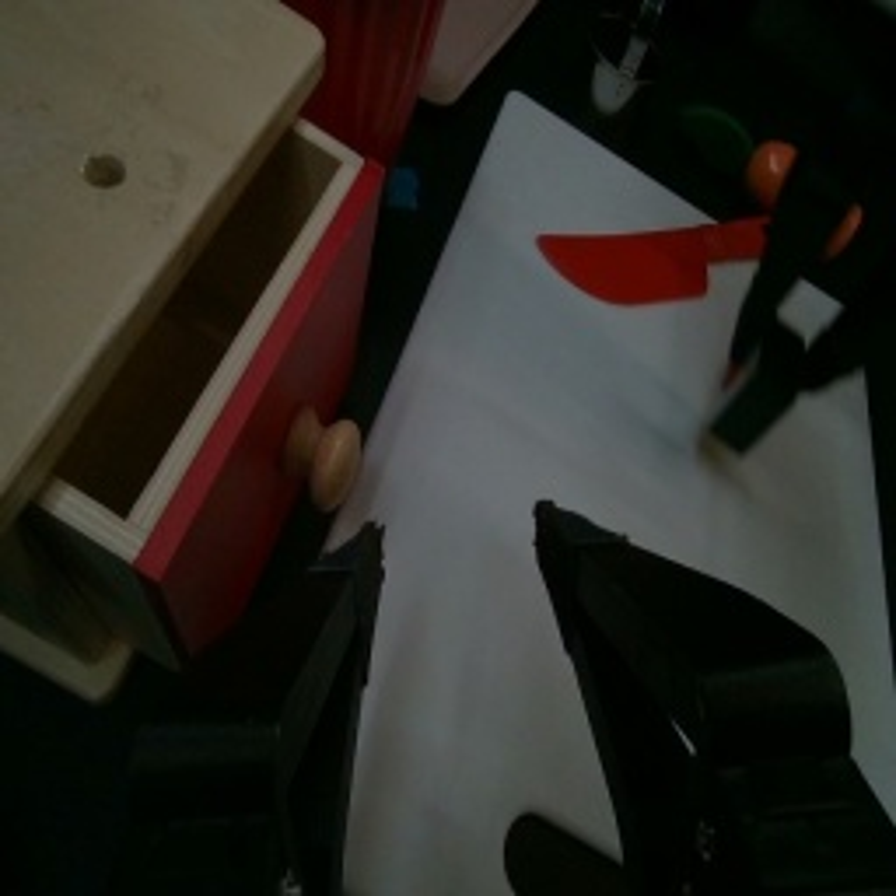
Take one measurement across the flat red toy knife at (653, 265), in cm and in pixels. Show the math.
Actual size ~ 4.0 cm
Endpoints: (651, 233), (657, 303)
Apparent size = sqrt((657 - 651)**2 + (303 - 233)**2) = 70 px
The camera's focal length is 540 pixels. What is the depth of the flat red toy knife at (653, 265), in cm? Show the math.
Distance from the camera = focal length * actual size / apparent size = 540 * 4.0 / 70 = 30.9 cm
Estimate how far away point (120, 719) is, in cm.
16.8
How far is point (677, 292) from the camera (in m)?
0.32
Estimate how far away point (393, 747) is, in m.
0.19
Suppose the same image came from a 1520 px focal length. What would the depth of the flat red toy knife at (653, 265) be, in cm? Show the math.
Distance from the camera = focal length * actual size / apparent size = 1520 * 4.0 / 70 = 86.9 cm
